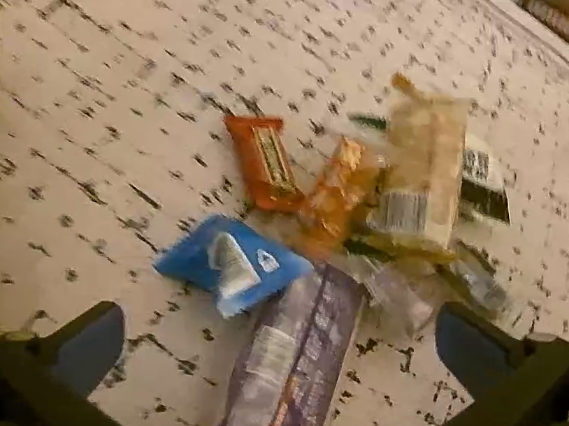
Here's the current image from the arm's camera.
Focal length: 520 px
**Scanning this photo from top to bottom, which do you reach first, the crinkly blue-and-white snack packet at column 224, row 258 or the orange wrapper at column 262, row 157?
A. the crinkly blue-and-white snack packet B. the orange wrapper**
B

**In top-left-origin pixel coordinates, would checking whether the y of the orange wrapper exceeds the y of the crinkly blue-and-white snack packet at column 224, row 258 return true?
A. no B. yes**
A

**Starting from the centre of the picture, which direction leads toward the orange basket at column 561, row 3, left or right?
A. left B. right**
B

